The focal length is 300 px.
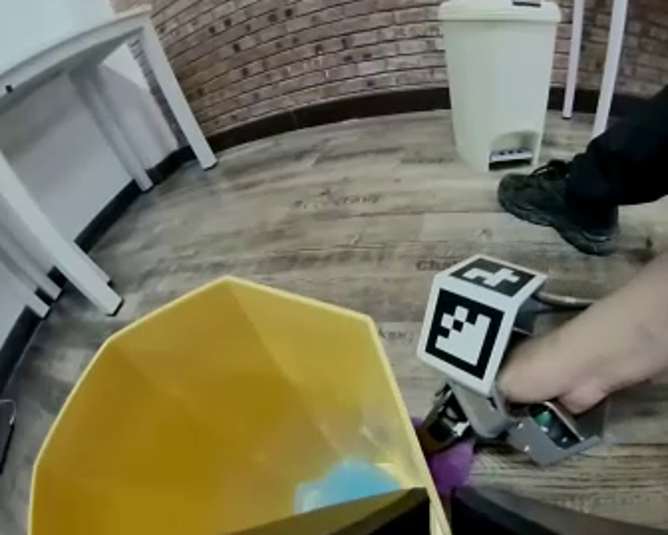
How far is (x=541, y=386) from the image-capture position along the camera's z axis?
0.156 m

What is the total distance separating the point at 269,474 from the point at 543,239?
23.05 inches

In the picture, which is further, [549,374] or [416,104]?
[416,104]

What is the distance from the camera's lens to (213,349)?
171mm

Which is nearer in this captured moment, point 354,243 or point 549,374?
point 549,374

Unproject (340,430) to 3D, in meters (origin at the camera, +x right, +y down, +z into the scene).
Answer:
(0.000, 0.110, 0.189)

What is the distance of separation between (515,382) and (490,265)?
9.3 centimetres

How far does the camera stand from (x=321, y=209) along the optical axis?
808 mm

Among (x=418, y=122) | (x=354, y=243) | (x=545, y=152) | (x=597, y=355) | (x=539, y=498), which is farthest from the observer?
(x=418, y=122)

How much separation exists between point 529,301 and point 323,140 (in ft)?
3.959

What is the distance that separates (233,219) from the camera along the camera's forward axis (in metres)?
0.953

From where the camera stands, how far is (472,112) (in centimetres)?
68.2

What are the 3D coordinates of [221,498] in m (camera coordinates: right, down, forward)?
(-0.085, 0.143, 0.166)

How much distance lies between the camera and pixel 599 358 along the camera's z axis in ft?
0.425

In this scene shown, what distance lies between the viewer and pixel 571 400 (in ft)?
0.487

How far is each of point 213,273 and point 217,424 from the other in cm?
63.7

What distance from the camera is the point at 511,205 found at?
566mm
